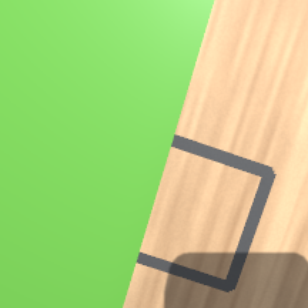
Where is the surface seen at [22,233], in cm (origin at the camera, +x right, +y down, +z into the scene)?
(-4.0, 2.5, 16.8)

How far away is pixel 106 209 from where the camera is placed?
0.160m

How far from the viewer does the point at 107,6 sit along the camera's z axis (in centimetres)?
15.0

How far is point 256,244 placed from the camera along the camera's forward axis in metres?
0.151

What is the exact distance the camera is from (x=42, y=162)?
16.2 cm

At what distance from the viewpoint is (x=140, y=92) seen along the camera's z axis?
0.152 meters

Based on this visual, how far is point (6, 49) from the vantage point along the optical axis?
159mm

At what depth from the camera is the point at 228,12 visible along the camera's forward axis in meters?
0.142

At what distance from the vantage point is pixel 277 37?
0.140m

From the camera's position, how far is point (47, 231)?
166 millimetres
